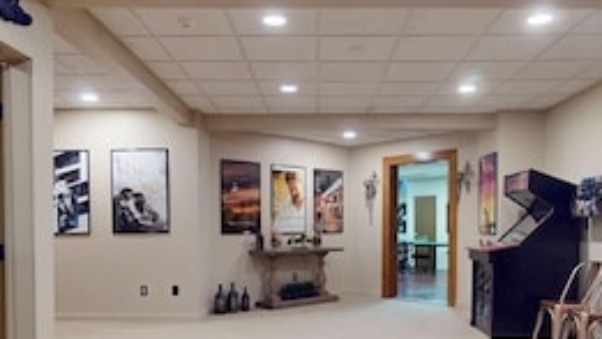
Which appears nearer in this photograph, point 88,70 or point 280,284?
point 88,70

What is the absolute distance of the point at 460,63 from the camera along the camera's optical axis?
547cm

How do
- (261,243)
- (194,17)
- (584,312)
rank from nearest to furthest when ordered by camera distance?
1. (194,17)
2. (584,312)
3. (261,243)

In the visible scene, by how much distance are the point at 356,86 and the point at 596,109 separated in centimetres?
242

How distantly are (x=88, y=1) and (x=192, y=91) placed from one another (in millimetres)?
3090

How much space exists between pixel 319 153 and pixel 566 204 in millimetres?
4433

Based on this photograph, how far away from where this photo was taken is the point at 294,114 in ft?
25.9

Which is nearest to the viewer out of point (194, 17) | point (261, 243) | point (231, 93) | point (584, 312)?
point (194, 17)

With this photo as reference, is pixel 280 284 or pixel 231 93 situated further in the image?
pixel 280 284

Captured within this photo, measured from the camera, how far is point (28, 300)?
3.30m

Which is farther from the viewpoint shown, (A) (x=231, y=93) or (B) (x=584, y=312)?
(A) (x=231, y=93)

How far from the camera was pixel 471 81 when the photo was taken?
6142mm

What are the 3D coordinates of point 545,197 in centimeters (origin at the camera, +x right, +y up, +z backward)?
(258, -31, -644)

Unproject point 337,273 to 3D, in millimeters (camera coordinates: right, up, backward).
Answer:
(613, -1758, -10073)

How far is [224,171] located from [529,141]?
4.05m

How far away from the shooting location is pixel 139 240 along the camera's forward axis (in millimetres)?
7776

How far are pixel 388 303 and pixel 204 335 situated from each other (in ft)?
11.5

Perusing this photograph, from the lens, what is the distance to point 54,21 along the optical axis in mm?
3819

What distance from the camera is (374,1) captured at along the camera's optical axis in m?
3.49

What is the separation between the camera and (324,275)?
9701mm

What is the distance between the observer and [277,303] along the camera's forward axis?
8708 mm

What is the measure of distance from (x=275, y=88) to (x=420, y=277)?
825 centimetres

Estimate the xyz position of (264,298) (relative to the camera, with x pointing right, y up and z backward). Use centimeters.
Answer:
(-55, -192, -886)
